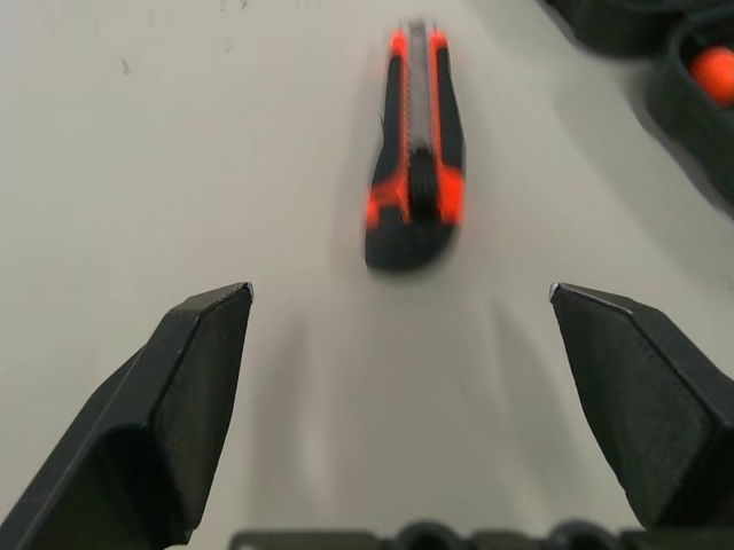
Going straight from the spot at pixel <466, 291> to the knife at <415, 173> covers 4.6 centimeters.
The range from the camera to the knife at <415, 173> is 16.5 centimeters.
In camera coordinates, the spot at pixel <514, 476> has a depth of 13.2 centimeters.
